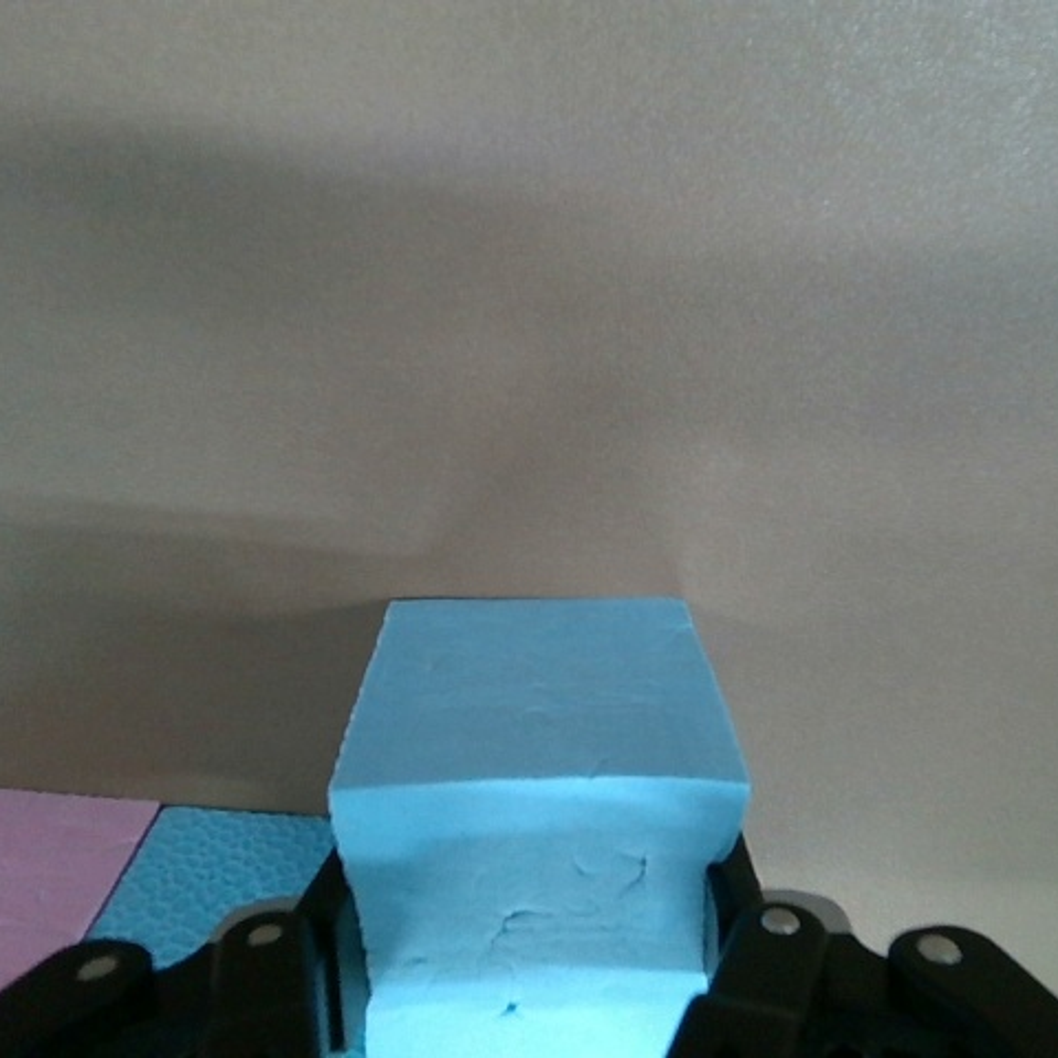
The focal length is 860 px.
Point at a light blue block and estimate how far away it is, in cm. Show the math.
Pixel: (538, 787)
Edges: (333, 828), (739, 828)
Size in the image = 739 - 333 = 406 px
True size ≈ 6.0 cm
Depth = focal length × true size / size in the image = 860 × 6.0 / 406 = 12.7 cm
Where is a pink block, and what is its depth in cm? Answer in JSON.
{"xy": [5, 876], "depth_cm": 17.7}
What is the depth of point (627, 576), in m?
0.17
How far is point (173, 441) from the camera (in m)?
0.16
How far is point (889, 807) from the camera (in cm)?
20.1
